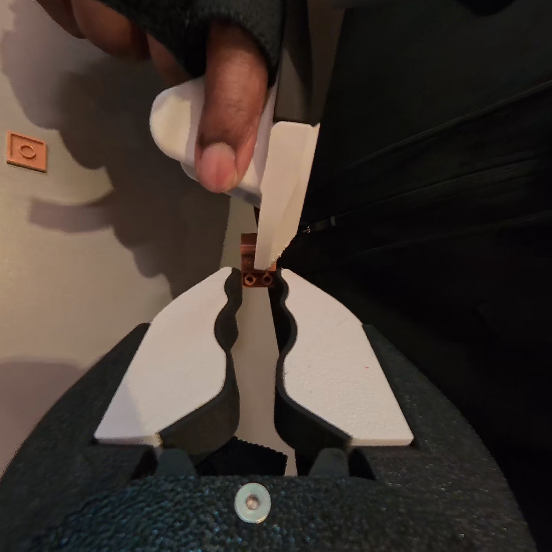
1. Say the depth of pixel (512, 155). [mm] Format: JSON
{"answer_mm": 196}
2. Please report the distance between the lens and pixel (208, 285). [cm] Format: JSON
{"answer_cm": 11.1}
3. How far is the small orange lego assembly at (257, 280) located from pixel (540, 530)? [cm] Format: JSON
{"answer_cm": 26.0}
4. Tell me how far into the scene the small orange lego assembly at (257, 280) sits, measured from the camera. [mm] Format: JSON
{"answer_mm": 139}
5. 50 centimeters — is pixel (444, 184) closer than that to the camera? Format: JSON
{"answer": true}
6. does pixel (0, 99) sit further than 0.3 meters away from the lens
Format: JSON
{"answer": false}
